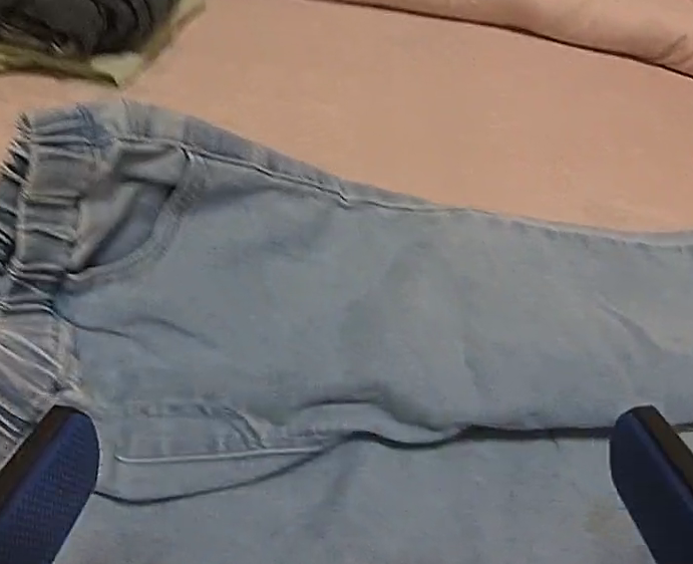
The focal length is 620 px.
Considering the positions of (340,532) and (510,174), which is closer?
(340,532)

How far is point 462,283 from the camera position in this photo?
12.85 inches

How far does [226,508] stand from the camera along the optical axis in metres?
0.237

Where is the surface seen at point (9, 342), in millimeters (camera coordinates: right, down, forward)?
(-130, 25, 212)

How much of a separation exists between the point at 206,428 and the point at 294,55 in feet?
1.206

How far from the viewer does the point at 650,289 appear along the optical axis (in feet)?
1.174

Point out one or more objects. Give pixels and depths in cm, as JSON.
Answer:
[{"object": "bed", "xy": [461, 105], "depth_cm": 48.9}]

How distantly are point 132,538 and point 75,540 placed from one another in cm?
2.4

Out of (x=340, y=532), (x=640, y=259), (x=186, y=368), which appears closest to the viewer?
(x=340, y=532)

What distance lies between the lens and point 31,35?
413 millimetres

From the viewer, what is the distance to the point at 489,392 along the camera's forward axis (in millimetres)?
265

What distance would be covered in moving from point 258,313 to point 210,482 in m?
0.093

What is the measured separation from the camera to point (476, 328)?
0.298 meters

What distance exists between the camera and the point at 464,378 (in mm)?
270

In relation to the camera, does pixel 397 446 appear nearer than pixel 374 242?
Yes

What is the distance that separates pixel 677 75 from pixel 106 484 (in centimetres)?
69.8

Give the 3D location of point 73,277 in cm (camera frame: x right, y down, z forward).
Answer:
(-12.8, -0.1, 27.1)

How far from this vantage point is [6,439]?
0.676ft
